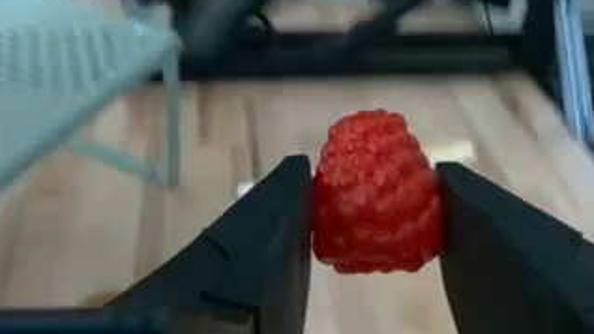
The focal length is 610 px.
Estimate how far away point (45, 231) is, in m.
0.431
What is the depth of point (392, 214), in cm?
9.1
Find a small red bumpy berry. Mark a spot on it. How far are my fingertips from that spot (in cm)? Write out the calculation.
Where the fingertips would meet: pixel (374, 185), depth: about 11.0 cm
Small red bumpy berry: pixel (373, 192), depth: about 9.2 cm
Forward = object depth - fingertip depth = 9.2 - 11.0 = -1.8 cm
Right of the fingertips: about -0.2 cm
Down from the fingertips: about -0.2 cm
Straight-line distance = sqrt(forward^2 + right^2 + down^2) = sqrt((-1.8)^2 + (-0.2)^2 + (-0.2)^2) = 1.8 cm
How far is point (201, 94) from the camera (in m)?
0.584
